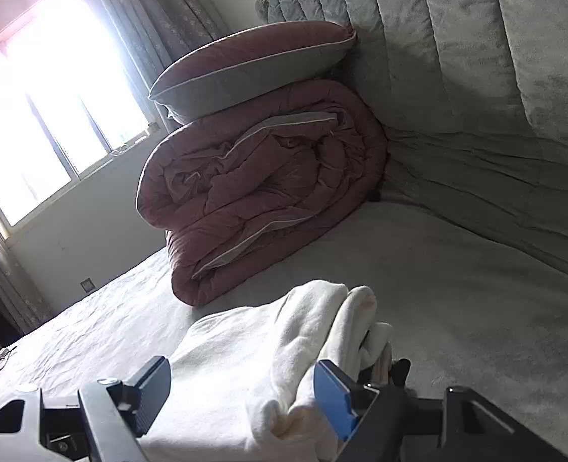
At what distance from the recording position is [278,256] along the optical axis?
0.70m

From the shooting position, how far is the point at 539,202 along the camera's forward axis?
0.34 meters

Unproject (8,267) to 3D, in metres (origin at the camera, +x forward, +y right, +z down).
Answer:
(2.020, -1.849, 0.202)

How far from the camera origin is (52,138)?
2.15 metres

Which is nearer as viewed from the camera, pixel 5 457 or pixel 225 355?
pixel 5 457

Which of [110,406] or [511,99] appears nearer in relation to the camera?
[110,406]

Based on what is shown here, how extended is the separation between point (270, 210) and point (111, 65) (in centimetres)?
213.7

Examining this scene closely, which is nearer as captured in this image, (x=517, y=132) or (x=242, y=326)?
(x=242, y=326)

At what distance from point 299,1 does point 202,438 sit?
105.2 centimetres

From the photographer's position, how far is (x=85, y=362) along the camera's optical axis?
70.2 centimetres

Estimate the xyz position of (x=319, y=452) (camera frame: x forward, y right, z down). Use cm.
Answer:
(16.5, 2.1, 11.0)

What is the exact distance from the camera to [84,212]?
2.20m

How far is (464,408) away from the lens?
0.07 meters

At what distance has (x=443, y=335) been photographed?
1.067 ft

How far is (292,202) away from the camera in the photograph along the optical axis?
2.333ft

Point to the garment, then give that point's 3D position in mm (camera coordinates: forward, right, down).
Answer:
(263, 359), at (223, -12, 79)

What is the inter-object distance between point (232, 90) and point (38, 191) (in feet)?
7.41

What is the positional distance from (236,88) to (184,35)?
171.9 centimetres
